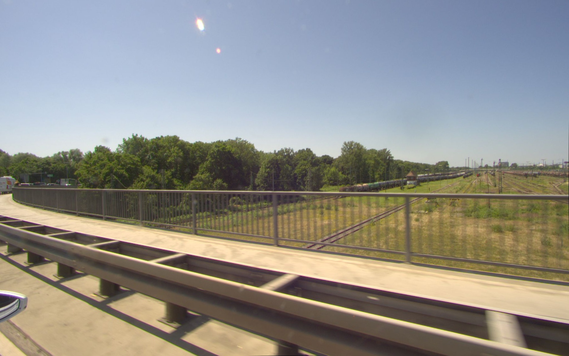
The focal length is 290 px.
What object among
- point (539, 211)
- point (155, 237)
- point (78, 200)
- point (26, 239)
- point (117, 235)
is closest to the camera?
point (26, 239)

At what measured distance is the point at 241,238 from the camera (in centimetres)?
4570

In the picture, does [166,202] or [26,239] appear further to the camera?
[166,202]

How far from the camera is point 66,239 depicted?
436 centimetres

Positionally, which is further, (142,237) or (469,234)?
(469,234)

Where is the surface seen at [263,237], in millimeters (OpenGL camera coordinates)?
(-3381, -8127, -45475)

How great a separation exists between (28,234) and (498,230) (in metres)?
54.7

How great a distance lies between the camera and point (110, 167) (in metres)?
76.0

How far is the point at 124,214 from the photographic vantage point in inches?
342

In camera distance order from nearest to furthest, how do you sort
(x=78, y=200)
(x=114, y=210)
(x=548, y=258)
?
(x=114, y=210) < (x=78, y=200) < (x=548, y=258)

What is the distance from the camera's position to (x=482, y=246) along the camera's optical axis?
1462 inches

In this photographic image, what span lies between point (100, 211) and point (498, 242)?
151ft

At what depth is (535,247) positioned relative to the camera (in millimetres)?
36083

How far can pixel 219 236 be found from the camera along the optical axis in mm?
46582

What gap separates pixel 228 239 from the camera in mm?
44731

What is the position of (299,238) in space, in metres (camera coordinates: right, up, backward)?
(2.16, -8.01, -44.29)

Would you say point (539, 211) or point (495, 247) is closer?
point (495, 247)

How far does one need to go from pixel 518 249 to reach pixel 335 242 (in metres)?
22.1

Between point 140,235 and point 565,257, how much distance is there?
42.8m

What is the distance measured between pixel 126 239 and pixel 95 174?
79597 mm

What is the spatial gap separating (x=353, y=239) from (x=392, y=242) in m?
5.42

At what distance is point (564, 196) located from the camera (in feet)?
10.8

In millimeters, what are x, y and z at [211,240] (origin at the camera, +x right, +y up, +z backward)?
(-10977, -8234, -43591)
